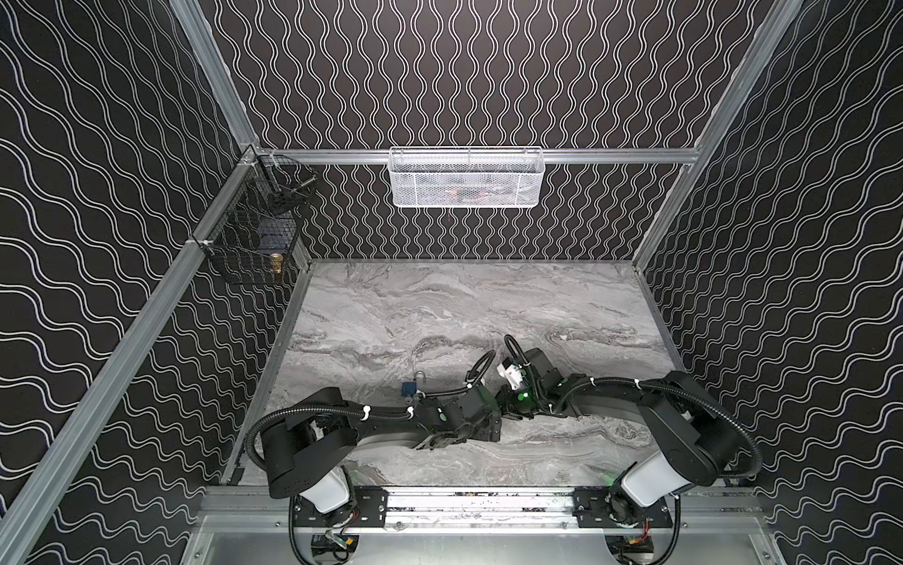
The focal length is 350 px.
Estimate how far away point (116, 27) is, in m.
0.558
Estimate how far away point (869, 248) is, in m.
0.544
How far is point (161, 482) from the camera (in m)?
0.655
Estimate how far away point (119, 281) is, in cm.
56.5
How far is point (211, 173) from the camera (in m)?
0.794
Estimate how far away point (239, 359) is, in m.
0.902
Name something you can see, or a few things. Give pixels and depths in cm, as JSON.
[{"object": "brass padlock in basket", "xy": [276, 258], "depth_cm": 82.6}, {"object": "aluminium base rail", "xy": [407, 511], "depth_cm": 76.8}]
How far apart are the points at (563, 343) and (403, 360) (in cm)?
46.4
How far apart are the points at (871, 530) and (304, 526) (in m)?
0.987
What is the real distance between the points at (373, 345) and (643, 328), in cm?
80.4
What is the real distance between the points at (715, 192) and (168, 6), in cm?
127.6
